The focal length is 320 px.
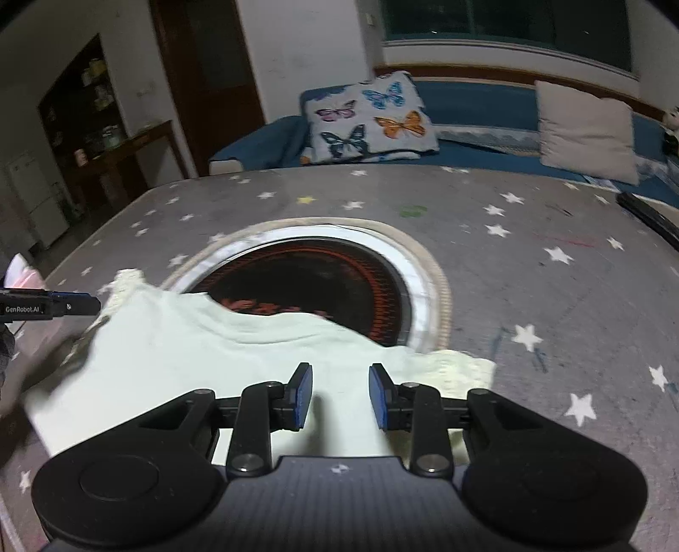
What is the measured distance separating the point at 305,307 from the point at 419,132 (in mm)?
1385

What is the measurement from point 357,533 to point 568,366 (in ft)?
0.660

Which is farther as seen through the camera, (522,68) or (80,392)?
(522,68)

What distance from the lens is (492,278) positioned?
0.246 m

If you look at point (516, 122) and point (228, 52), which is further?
point (228, 52)

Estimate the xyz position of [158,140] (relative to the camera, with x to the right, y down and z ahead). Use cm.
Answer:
(-165.9, -141.2, 231.0)

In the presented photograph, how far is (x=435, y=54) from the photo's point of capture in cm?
168.0

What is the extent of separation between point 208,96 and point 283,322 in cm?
257.2

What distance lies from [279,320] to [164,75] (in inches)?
109.90

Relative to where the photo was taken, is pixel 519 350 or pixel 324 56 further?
pixel 324 56

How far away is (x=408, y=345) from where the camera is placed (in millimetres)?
216

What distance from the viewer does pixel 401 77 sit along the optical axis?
1324 millimetres

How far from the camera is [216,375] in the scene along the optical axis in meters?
0.217

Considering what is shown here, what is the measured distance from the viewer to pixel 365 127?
135.3cm

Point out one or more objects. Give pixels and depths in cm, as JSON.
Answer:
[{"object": "round black heater plate", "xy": [323, 289], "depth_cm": 27.8}]

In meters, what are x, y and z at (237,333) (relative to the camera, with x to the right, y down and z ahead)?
(-0.083, 0.032, 0.247)

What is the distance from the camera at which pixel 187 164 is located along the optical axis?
8.016 ft

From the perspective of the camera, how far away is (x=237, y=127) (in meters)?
2.096
